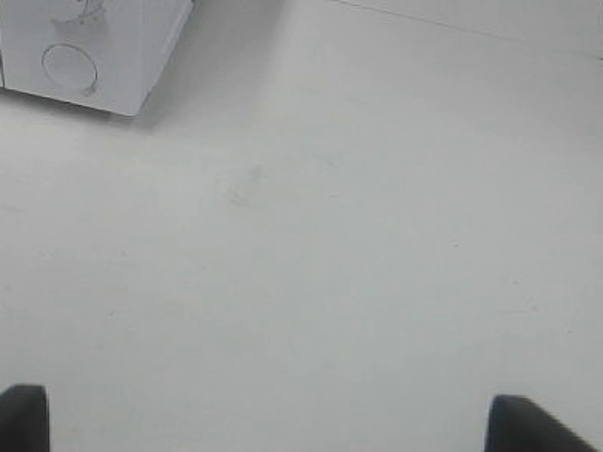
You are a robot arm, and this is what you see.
Taking depth into account, the surface at 414,34 and the surface at 480,332 are 30.4 cm apart.
The estimated depth of the surface at 392,340 from the camera is 43.4 cm.
As the crow flies, the surface at 208,210 to the surface at 392,340 is 14.1 cm.
Taking depth into account, the surface at 264,150 and the surface at 443,384 are 20.5 cm apart.
Comparing the surface at 414,34 and the surface at 480,332, the smaller distance from the camera belongs to the surface at 480,332.
